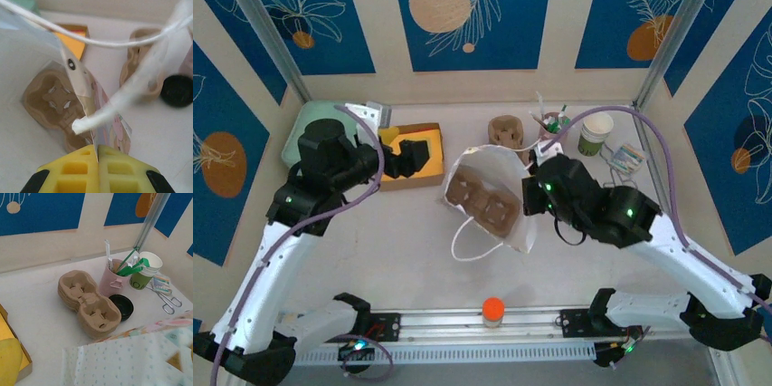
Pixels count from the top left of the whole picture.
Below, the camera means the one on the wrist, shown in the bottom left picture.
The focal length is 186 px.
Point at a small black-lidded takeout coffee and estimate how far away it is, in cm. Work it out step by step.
Pixel: (121, 306)
Endpoints: (117, 294), (129, 316)
Span in pixels = √((129 − 117)² + (316 − 294)²) = 25 px
Actual span ≈ 8.6 cm
Depth = focal length × actual span / span in pixels = 186 × 8.6 / 25 = 64.0 cm
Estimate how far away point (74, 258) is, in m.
0.800
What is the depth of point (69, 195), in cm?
58.8
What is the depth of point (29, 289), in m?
0.597
